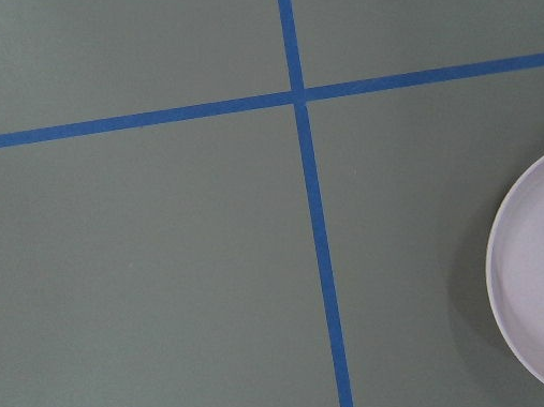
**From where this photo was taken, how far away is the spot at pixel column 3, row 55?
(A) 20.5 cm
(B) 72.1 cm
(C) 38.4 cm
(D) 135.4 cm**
(C)

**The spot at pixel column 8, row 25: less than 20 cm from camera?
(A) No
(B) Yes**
(A)

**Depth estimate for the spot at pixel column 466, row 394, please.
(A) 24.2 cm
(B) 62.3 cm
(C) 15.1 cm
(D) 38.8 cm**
(D)

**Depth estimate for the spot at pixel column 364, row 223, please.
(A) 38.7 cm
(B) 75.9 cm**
(A)

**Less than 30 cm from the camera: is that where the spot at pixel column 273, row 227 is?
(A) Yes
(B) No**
(B)

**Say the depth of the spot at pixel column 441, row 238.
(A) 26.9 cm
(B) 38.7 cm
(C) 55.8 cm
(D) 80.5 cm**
(B)

